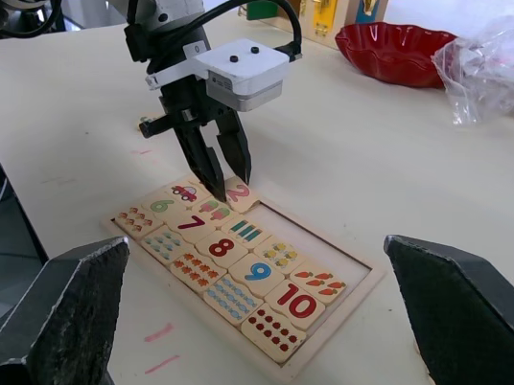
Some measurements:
[request] Which one could be packed into the other's tight-fitting case, the tile near x=267, y=328 or the puzzle board near x=275, y=286?
[reply] the tile
[request] Suppose the puzzle board near x=275, y=286 gets the label 'smaller item' and the tile near x=267, y=328 gets 'larger item'. Is that labeling mistaken?
[reply] yes
